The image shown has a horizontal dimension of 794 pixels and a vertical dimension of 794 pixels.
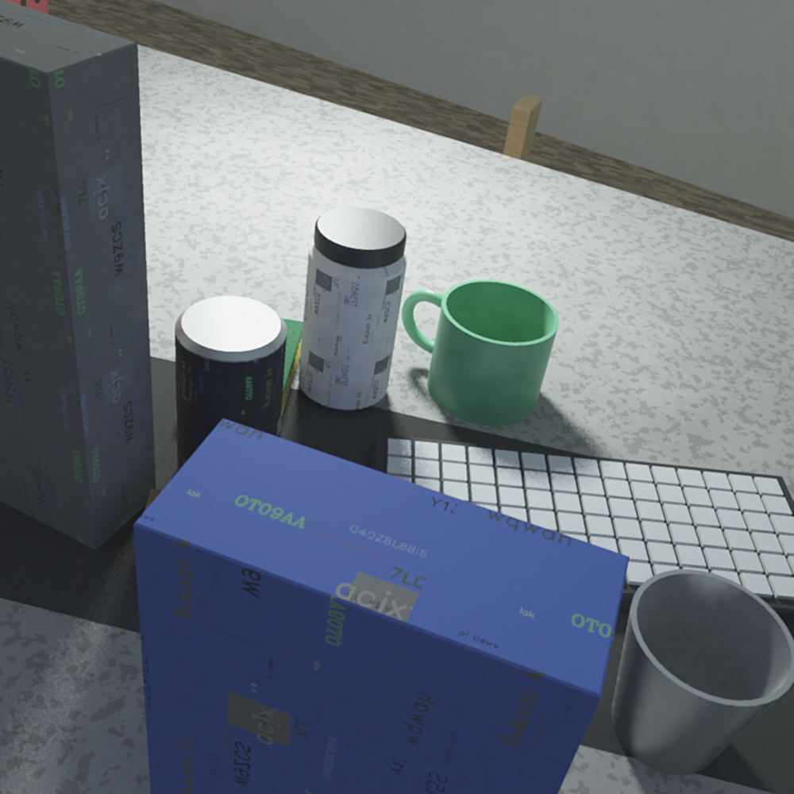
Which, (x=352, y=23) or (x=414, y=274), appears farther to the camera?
(x=352, y=23)

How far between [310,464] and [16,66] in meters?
0.213

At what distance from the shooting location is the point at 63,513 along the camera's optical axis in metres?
0.557

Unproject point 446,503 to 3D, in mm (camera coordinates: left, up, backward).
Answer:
(-18, -38, -335)

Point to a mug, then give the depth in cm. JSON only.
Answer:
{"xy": [480, 364], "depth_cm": 67.4}

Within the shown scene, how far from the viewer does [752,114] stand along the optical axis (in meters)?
2.995

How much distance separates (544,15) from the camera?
10.451 feet

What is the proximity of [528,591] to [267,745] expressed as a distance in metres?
0.126

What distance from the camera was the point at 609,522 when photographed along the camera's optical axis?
0.615 m

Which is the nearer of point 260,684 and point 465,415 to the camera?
point 260,684

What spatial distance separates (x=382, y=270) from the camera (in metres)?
0.627

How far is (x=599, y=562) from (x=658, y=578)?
0.613ft

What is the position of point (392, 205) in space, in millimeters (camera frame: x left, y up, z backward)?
(5, 200, -975)

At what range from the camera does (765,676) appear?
479 mm

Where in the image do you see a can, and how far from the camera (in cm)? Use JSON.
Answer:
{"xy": [227, 369], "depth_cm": 53.6}

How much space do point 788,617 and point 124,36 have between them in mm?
3648

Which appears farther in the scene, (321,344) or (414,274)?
(414,274)

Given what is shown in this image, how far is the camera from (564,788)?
480mm

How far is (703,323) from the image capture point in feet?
2.844
